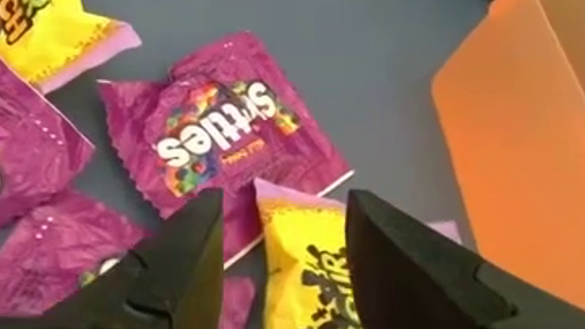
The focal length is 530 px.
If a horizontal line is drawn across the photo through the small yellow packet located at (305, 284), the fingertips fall above it.
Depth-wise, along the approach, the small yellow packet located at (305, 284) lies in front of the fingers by 3 cm.
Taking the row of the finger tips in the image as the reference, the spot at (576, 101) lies above it.
